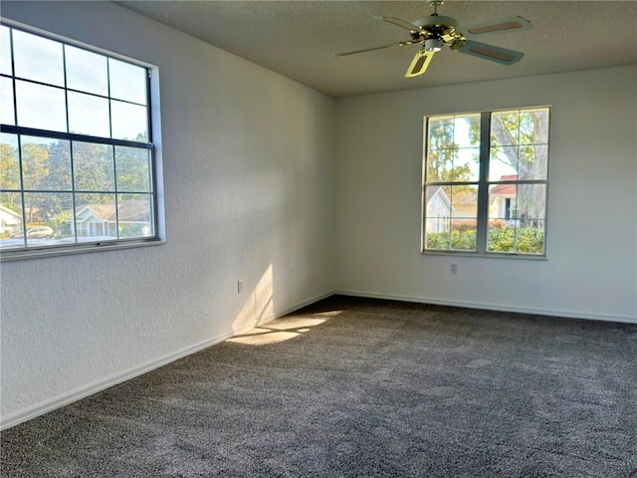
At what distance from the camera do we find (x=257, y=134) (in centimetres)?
438

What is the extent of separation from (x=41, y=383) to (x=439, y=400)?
8.00 ft

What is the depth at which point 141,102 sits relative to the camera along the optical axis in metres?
3.29

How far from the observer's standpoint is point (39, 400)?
2.61 m

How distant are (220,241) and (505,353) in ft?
8.62

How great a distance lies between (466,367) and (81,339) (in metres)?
2.72

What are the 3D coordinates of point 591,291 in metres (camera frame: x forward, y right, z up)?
(4.63, 2.89, -0.55)

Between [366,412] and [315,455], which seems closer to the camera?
[315,455]

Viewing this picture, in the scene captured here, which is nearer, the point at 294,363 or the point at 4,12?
the point at 4,12

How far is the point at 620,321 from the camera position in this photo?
4523mm

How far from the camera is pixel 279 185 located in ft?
15.7

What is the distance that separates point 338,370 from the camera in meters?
3.28

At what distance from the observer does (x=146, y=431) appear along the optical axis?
242cm

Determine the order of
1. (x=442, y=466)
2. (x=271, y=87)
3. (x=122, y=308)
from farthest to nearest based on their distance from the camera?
1. (x=271, y=87)
2. (x=122, y=308)
3. (x=442, y=466)

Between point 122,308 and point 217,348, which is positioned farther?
point 217,348

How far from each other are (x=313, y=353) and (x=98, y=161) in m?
2.18

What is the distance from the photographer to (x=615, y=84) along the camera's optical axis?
4406 mm

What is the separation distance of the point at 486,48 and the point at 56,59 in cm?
265

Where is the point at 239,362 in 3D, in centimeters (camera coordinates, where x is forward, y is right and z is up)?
(346, -62, -98)

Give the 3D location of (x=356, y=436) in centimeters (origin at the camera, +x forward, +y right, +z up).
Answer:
(237, 21, -107)

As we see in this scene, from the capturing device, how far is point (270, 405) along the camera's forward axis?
2.73 m

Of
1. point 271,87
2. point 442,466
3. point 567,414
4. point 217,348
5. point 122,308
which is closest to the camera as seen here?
point 442,466

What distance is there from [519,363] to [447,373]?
64 cm
